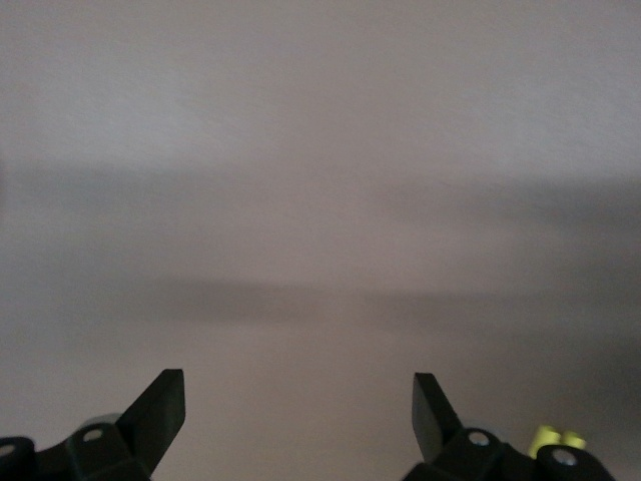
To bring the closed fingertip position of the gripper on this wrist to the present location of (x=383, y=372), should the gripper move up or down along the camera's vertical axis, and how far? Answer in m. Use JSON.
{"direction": "down", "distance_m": 0.039}

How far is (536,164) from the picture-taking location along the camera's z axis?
0.27 meters

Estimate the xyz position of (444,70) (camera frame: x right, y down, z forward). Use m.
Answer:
(0.081, -0.116, 0.258)

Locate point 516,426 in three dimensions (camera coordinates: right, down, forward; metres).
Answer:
(0.156, 0.147, 0.311)

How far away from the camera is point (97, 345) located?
31.5 centimetres

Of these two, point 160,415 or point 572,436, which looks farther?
point 572,436

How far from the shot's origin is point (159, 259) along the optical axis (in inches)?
11.66

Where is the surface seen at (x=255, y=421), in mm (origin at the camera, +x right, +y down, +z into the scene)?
(-57, 147, 323)

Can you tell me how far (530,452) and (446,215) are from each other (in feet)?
0.68

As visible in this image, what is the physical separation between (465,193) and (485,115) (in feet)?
0.18

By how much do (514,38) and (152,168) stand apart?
0.26 meters

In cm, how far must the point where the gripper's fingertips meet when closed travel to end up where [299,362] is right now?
14.8

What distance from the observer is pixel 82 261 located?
0.984ft

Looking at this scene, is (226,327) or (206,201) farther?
(226,327)

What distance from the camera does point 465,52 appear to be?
0.837 ft

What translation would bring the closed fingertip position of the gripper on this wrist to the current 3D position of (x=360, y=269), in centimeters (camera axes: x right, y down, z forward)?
(3.7, -4.4, 12.5)

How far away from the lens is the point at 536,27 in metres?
0.25

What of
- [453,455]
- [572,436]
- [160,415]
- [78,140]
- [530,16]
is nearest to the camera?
[453,455]

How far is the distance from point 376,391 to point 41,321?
277 mm

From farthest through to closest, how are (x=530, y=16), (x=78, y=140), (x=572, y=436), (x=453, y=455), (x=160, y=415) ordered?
(x=572, y=436), (x=78, y=140), (x=530, y=16), (x=160, y=415), (x=453, y=455)

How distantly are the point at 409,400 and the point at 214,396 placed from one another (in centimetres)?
15.9

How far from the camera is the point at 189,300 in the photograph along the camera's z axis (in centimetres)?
30.2

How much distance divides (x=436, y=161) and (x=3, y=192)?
0.32 metres

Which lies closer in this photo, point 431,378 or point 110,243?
point 431,378

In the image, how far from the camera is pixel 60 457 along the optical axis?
0.10 m

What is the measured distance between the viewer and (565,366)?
298 mm

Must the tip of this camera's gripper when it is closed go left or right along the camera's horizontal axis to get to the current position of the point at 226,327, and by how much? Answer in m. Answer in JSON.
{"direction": "left", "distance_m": 0.066}
